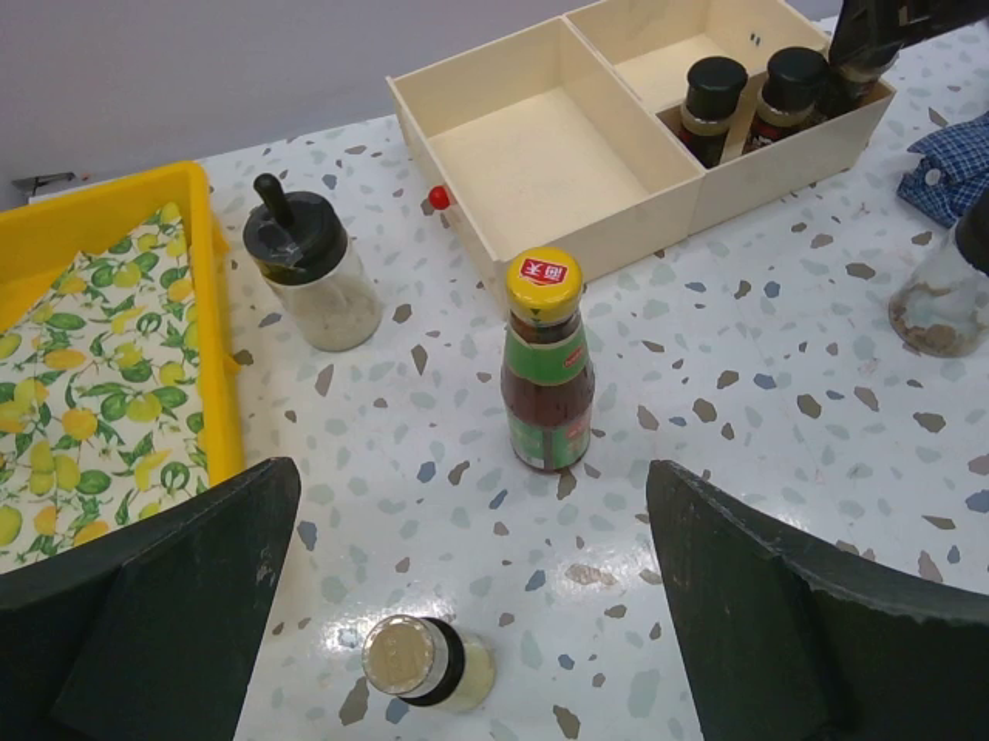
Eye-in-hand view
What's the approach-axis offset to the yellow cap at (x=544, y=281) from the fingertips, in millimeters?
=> 115
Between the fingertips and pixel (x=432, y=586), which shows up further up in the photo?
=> the fingertips
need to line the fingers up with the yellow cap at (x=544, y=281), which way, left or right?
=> right
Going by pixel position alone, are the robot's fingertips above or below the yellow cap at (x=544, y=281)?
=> below
